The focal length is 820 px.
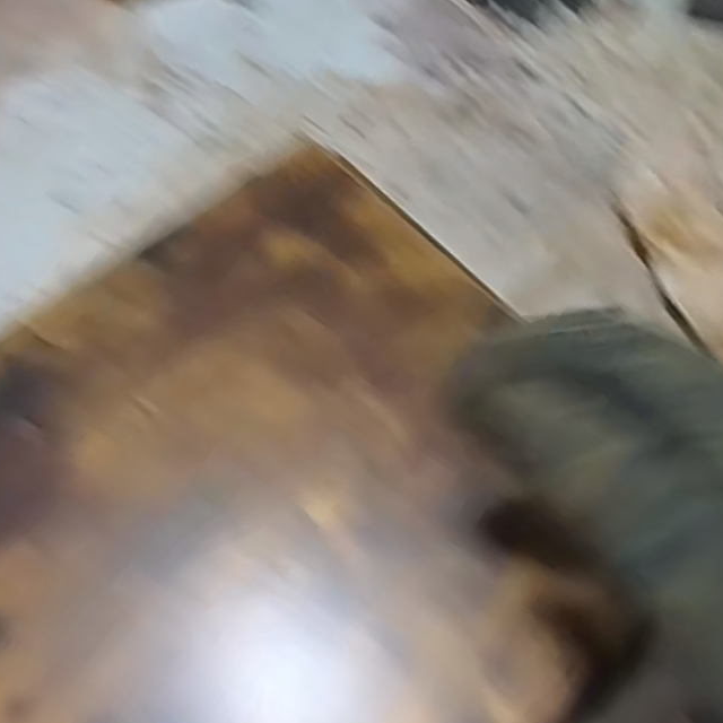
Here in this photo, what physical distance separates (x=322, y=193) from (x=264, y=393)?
11.4 cm

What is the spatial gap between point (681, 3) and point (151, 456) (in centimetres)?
63.2

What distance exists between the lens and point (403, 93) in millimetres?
643

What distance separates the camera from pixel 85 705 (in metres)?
0.305

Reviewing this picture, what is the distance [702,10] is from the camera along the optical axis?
707 millimetres

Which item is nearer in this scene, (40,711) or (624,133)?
(40,711)

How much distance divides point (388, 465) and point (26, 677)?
0.155 metres

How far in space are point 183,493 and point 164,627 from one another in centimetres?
5.2

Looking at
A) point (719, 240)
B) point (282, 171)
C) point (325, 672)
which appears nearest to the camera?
point (325, 672)

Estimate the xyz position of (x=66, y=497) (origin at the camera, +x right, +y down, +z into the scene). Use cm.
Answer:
(-11.9, 5.5, 34.2)

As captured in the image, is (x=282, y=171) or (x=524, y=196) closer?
(x=282, y=171)

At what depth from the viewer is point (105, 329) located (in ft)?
1.228

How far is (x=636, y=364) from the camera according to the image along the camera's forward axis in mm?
186

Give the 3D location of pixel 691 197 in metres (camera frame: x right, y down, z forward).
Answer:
(0.226, -0.113, 0.543)

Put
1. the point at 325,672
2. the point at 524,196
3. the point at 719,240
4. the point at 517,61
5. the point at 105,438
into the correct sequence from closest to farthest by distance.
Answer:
the point at 325,672
the point at 105,438
the point at 719,240
the point at 524,196
the point at 517,61

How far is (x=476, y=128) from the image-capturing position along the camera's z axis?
24.91 inches

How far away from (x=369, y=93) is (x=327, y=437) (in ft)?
1.238

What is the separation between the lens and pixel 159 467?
344 mm

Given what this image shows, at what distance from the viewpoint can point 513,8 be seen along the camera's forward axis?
0.705m

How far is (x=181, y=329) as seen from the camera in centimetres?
37.6

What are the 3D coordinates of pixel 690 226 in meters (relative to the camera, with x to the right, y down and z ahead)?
(0.218, -0.090, 0.526)

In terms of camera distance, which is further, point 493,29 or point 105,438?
point 493,29

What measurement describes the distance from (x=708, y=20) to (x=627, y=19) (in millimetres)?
76
